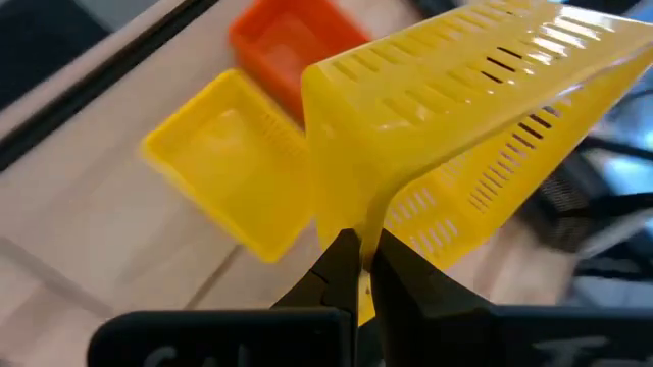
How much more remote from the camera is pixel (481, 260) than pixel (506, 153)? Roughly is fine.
~0.35 m
